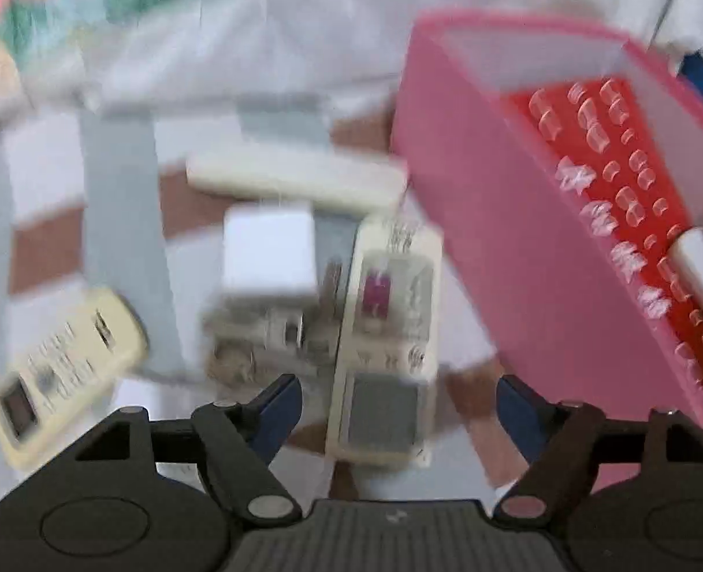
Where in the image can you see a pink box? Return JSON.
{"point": [509, 270]}
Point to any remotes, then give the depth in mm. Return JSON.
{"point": [383, 341], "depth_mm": 228}
